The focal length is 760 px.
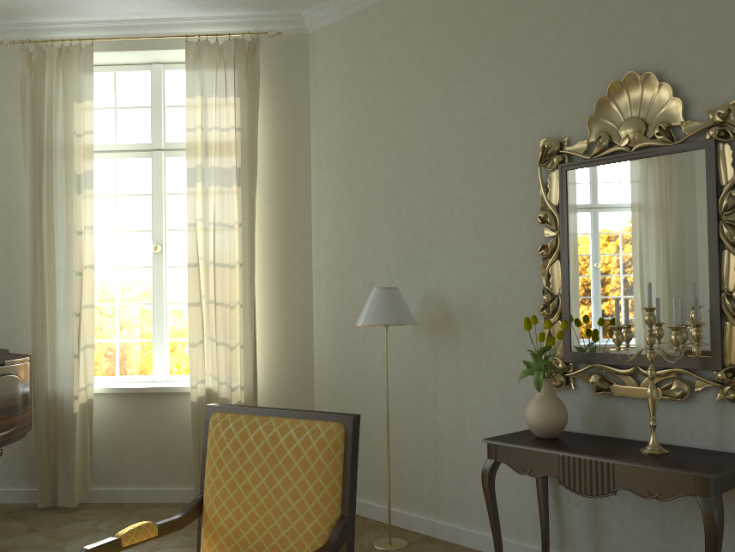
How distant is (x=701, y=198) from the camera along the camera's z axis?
3.49 metres

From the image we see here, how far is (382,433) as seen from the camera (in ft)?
16.7

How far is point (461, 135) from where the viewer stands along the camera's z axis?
4615 millimetres

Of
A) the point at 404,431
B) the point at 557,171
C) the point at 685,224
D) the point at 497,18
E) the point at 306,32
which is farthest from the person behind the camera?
the point at 306,32

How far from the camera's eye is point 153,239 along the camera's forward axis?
6.02 meters

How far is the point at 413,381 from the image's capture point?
4.89 metres

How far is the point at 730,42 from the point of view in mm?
3460

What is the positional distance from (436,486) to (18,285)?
3467mm

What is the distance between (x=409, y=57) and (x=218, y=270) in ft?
6.62

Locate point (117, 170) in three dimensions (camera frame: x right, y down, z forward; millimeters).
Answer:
(-2001, -843, 6061)

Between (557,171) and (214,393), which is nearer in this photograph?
(557,171)

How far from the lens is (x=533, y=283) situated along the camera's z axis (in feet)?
13.9

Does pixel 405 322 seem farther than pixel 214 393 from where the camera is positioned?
No

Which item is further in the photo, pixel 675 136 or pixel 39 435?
pixel 39 435

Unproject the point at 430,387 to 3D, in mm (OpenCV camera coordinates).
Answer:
(398, 700, 4773)

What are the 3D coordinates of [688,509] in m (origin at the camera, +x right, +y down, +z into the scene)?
(1.50, 1.09, 3.57)

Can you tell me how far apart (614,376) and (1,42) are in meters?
4.88

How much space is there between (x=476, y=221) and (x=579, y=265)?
77 cm

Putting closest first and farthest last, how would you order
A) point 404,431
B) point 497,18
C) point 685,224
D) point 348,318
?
point 685,224 → point 497,18 → point 404,431 → point 348,318

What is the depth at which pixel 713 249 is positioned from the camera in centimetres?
344

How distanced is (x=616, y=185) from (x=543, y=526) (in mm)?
1815

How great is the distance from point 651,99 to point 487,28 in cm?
117

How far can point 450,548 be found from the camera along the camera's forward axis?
4491mm
